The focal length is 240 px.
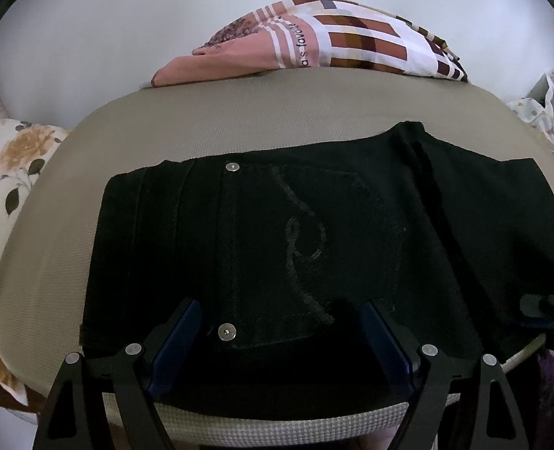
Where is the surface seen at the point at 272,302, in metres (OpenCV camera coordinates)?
(-0.002, 0.042, 0.123)

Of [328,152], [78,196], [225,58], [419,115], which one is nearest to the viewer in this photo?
[328,152]

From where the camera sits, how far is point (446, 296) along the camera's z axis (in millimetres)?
119

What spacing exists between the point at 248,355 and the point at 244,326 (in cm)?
1.6

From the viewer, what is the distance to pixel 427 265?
0.440ft

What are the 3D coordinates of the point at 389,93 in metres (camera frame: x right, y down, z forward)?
(0.180, -0.213, 0.305)

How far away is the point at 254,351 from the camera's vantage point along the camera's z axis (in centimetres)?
11.0

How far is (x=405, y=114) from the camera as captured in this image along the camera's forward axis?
0.27 m

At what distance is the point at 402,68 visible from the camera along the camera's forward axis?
351 mm

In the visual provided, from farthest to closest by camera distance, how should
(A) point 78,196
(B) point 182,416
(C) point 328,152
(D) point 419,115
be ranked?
(D) point 419,115, (A) point 78,196, (C) point 328,152, (B) point 182,416

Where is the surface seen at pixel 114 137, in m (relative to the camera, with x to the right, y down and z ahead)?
(-0.264, -0.146, 0.299)

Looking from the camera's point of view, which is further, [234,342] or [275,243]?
[275,243]

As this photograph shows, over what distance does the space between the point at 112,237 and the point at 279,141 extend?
0.18 meters

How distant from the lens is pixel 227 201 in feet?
0.50

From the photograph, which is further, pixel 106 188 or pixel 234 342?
pixel 106 188

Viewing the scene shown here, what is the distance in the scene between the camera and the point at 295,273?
5.21 inches

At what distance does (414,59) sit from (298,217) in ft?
1.54

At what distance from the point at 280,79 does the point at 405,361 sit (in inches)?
16.04

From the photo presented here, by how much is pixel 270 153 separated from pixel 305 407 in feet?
0.59

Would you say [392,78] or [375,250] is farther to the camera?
[392,78]

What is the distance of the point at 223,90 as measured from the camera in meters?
0.34

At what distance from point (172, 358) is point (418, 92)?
48.4 cm

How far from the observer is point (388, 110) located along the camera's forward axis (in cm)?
27.4
